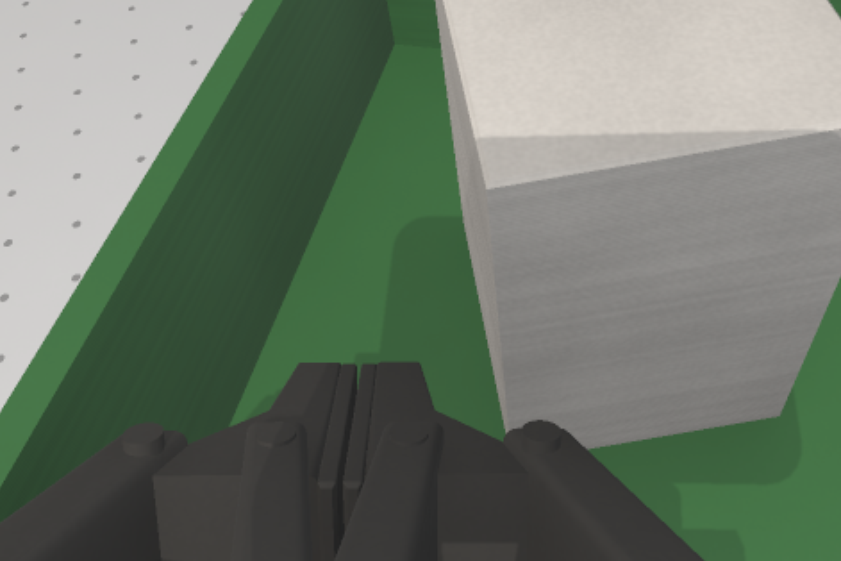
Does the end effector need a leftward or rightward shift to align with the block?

right

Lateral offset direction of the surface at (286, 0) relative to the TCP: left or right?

left

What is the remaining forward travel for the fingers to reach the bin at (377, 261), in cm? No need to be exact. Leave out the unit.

5

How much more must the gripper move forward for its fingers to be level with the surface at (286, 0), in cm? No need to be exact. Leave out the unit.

5

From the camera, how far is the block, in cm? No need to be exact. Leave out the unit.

9

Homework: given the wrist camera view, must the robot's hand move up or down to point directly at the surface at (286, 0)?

up

